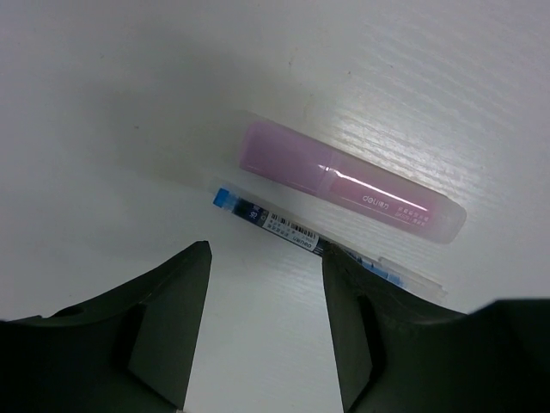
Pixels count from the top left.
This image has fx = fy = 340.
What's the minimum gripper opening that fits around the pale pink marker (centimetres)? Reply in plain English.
I'd estimate 2.4 cm.
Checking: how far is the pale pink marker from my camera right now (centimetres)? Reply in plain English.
15.7 cm from the camera.
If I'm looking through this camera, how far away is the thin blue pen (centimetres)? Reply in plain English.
Close to 17.7 cm.
